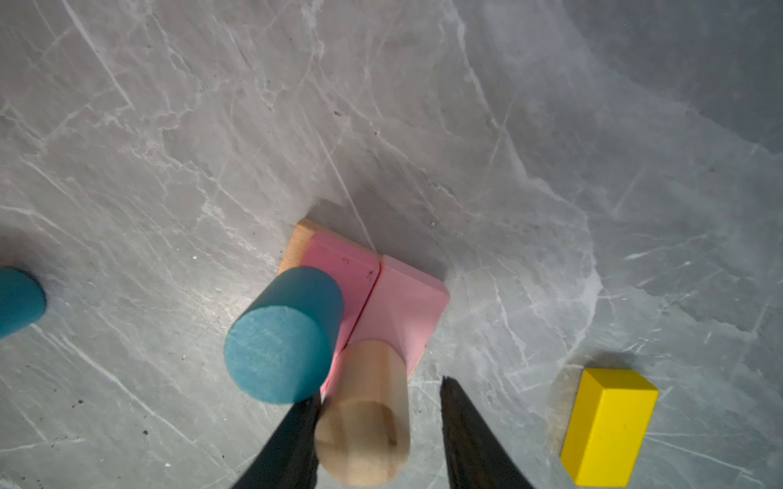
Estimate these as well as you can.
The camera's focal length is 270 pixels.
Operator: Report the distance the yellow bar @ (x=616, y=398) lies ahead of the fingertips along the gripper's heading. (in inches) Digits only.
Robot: 1.1
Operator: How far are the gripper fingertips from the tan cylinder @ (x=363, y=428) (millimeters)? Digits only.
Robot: 14
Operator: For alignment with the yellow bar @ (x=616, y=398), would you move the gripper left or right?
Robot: right
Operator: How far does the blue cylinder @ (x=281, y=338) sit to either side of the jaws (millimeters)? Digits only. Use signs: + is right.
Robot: -27
